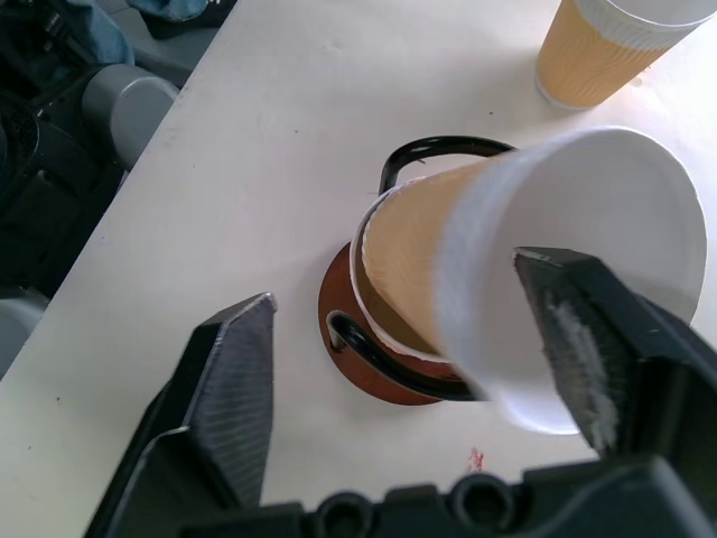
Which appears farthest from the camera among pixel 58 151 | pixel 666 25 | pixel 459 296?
pixel 58 151

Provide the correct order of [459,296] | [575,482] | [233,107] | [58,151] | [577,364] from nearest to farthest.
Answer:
[575,482] < [577,364] < [459,296] < [233,107] < [58,151]

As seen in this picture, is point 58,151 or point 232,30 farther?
point 58,151

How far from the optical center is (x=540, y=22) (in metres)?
0.314

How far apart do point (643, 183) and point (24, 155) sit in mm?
400

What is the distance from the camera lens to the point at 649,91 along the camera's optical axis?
1.008 ft

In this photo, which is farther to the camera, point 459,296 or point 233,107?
point 233,107

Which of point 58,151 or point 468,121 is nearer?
point 468,121

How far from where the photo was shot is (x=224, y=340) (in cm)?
7.5

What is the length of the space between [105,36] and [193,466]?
0.947 metres

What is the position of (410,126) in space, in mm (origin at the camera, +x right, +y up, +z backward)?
(36, 90, -281)

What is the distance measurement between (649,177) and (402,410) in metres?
0.170

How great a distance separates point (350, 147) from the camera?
0.894 ft

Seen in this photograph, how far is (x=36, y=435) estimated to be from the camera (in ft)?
0.713

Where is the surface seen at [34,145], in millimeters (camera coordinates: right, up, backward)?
(-246, 95, -337)

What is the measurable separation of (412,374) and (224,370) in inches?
3.33

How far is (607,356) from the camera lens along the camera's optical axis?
0.220 ft

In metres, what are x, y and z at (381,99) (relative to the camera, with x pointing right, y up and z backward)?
(0.018, 0.108, -0.283)

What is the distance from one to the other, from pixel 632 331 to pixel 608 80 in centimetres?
25.2

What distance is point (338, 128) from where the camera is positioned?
275 millimetres

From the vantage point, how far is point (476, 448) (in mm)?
239

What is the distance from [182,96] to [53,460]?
21.1 cm

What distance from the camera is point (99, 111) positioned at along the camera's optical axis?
1.247 feet
